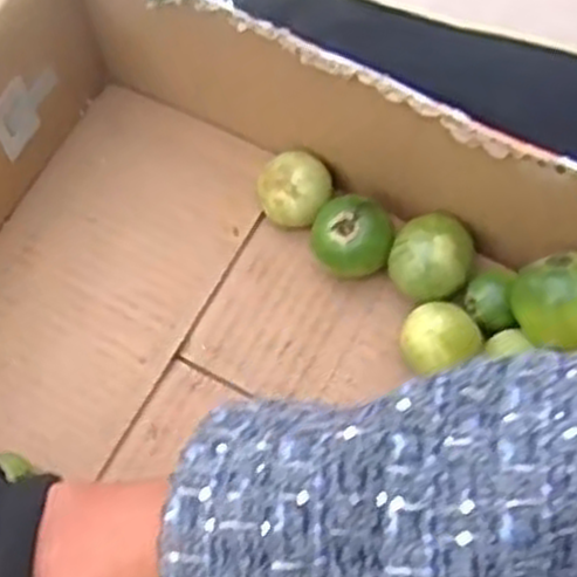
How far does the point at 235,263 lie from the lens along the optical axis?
0.53 meters

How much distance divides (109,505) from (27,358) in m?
0.23

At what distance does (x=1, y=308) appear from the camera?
20.15 inches

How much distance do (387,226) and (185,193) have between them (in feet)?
0.39

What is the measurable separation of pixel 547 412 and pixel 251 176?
11.90 inches

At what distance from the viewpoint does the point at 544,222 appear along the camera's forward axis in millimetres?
464

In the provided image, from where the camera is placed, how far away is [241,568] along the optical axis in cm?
26.0

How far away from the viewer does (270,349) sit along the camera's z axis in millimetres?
507

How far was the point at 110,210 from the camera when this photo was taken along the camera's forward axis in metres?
0.53

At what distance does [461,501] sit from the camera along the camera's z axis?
0.26m

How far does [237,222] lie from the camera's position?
53.0 cm

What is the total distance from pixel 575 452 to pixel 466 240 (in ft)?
0.82

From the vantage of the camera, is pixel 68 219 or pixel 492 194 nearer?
pixel 492 194

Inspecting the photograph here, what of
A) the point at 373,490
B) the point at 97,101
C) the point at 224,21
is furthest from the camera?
the point at 97,101

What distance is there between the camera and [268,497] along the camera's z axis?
0.26 meters

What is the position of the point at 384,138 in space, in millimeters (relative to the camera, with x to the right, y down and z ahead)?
(46, -73, 476)

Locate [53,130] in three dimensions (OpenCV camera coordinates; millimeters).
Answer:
(-136, -91, 544)

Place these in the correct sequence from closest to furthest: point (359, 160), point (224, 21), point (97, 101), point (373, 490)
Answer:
point (373, 490) → point (224, 21) → point (359, 160) → point (97, 101)

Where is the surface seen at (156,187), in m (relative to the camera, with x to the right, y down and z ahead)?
(-0.076, -0.057, 0.536)

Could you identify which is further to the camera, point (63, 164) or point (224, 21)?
point (63, 164)

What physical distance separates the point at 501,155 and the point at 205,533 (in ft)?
0.79

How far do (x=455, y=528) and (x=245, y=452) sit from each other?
66 millimetres
